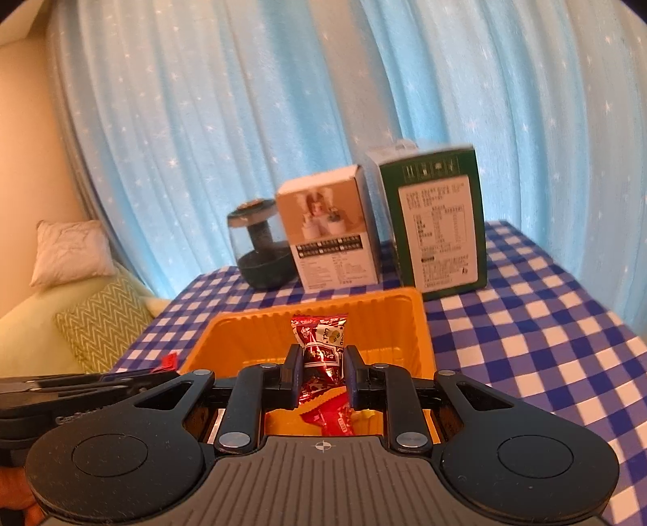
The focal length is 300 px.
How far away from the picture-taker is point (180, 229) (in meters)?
1.086

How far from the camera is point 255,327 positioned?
0.382 meters

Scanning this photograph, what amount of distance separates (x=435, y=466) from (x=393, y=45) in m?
0.765

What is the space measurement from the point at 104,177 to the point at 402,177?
1354 mm

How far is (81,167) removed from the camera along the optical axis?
1054 millimetres

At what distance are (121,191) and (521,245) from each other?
145.5 cm

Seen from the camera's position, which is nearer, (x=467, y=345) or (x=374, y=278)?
(x=467, y=345)

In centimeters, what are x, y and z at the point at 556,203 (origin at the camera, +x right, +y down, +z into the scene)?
(56.0, -18.2, 54.7)

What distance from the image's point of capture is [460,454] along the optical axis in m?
0.049

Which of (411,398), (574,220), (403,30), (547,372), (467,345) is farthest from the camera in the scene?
(574,220)

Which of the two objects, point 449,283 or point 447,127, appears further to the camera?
point 447,127

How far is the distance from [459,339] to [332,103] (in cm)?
65.9

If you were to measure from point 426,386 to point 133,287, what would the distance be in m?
1.405

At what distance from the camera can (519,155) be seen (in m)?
0.556

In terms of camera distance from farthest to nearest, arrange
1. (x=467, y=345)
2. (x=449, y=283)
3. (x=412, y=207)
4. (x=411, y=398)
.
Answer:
1. (x=449, y=283)
2. (x=412, y=207)
3. (x=467, y=345)
4. (x=411, y=398)

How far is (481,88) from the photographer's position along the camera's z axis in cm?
46.6

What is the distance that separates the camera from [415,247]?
1.259 ft

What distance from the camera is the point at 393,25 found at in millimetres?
499

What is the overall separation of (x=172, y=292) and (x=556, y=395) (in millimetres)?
1426

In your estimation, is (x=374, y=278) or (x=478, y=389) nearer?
(x=478, y=389)

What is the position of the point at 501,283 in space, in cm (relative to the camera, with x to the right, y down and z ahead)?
(26.7, 0.5, 39.6)

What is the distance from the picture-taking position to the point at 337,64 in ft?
1.680

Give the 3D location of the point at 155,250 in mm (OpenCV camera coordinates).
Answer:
(-742, -132, 1203)
